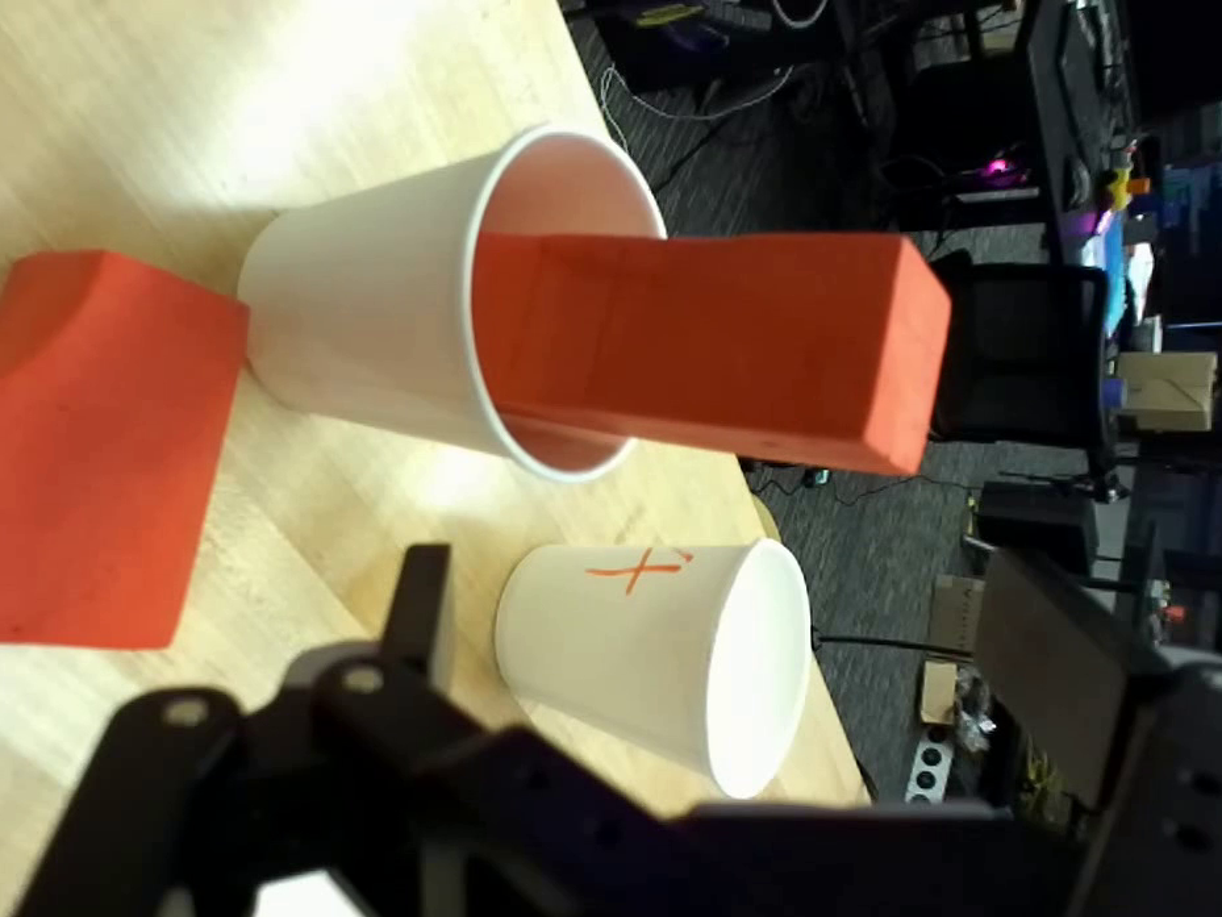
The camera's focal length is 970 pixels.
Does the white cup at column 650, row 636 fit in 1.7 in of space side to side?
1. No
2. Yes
1. No
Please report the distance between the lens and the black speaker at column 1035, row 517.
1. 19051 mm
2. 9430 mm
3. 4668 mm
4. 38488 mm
3. 4668 mm
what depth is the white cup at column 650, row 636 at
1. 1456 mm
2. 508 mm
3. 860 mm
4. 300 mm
4. 300 mm
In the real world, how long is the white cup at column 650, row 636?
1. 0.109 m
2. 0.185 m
1. 0.109 m
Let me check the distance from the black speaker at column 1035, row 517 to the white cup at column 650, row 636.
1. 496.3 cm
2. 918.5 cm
1. 496.3 cm
